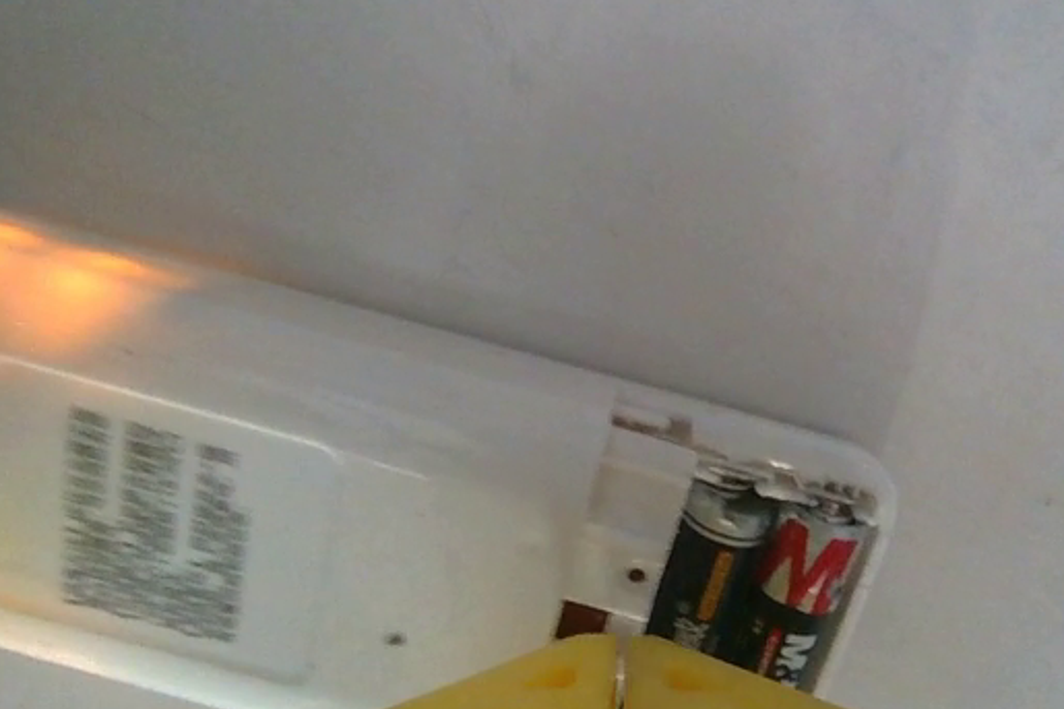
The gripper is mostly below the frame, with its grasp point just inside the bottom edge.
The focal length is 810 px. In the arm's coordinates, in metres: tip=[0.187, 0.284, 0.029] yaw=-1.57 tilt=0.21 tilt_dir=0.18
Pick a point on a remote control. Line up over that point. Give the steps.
Remote control: pixel (368, 486)
Going straight down, the gripper lands at: (627, 603)
Error right in the image ≈ -0.027 m
Error up in the image ≈ 0.023 m
Image right, in the arm's axes = (cos(yaw), sin(yaw)) = (cos(-1.57), sin(-1.57)) = (0.001, -1.000)
Image up, in the arm's axes = (-sin(yaw), cos(yaw)) = (1.000, 0.001)
Move = error right * image right + error up * image up = -0.027 * (0.001, -1.000) + 0.023 * (1.000, 0.001) = (0.023, 0.027) m
New position = tip + move = (0.187, 0.284) + (0.023, 0.027) = (0.210, 0.311) m
Length of the move = sqrt(0.023^2 + 0.027^2) = 0.035 m
Lined up before the move (within 0.02 m)? 0.035 >= 0.02, so no
